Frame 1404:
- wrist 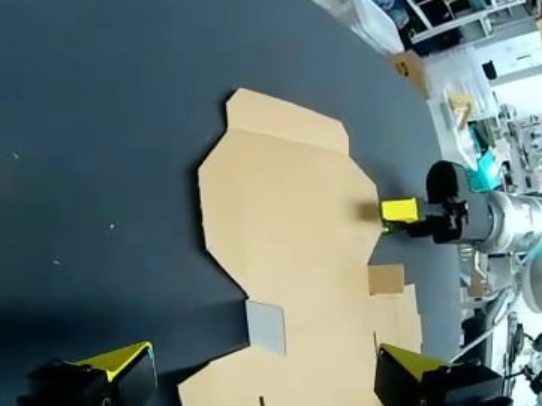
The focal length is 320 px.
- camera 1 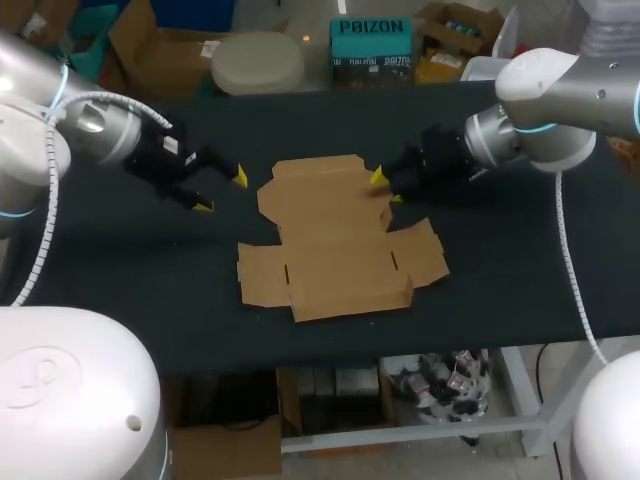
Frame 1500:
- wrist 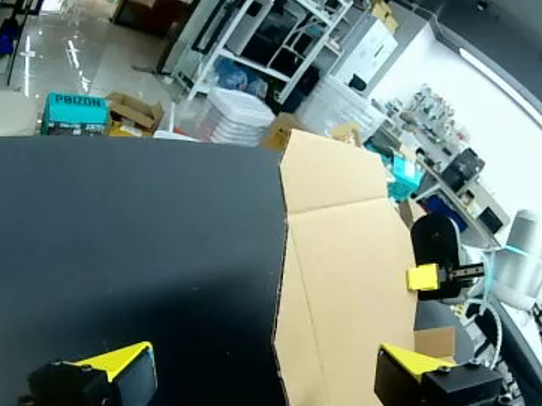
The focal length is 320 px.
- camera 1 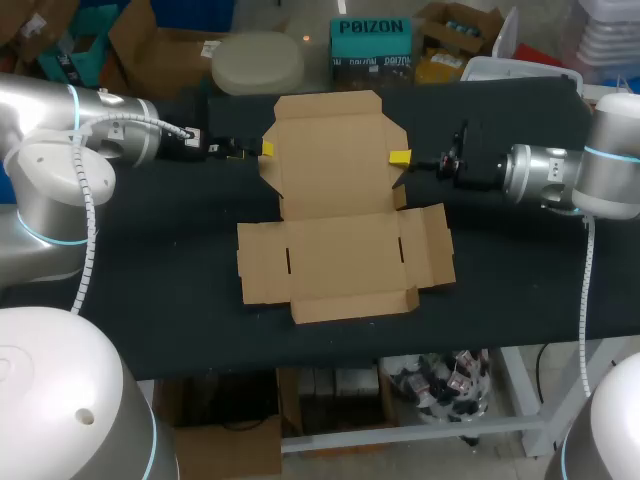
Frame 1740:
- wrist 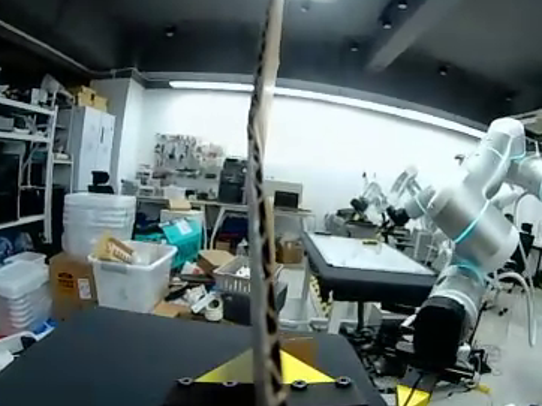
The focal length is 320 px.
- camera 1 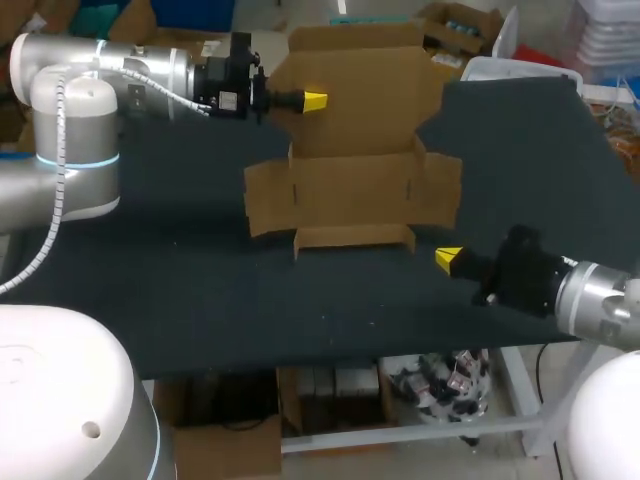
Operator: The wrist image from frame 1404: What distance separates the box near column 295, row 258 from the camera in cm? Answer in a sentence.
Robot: The image puts the box near column 295, row 258 at a depth of 28.1 cm.
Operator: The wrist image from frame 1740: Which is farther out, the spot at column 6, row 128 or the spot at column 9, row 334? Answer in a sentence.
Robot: Given the spot at column 6, row 128 and the spot at column 9, row 334, the farther one from the lens is the spot at column 6, row 128.
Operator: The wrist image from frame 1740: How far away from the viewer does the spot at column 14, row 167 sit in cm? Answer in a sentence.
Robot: Looking through the camera, the spot at column 14, row 167 is about 230.0 cm away.
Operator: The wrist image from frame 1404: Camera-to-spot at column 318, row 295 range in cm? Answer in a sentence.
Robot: From where the picture was taken, the spot at column 318, row 295 is about 29.3 cm away.
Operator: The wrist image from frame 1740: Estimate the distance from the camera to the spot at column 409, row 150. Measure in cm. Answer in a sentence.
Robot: The spot at column 409, row 150 lies at roughly 510.4 cm from the camera.
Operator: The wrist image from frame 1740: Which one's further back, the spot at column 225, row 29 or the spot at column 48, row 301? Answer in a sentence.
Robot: In terms of distance to the camera, between the spot at column 225, row 29 and the spot at column 48, row 301 the larger belongs to the spot at column 225, row 29.
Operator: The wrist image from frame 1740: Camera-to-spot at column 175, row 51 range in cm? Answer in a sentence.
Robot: The z-distance from the camera to the spot at column 175, row 51 is 447.8 cm.
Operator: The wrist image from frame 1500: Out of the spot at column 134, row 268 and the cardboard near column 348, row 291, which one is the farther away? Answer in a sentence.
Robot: Out of the spot at column 134, row 268 and the cardboard near column 348, row 291, the one further from the camera is the spot at column 134, row 268.
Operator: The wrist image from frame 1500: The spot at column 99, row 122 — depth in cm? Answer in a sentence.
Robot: Looking through the camera, the spot at column 99, row 122 is about 145.5 cm away.
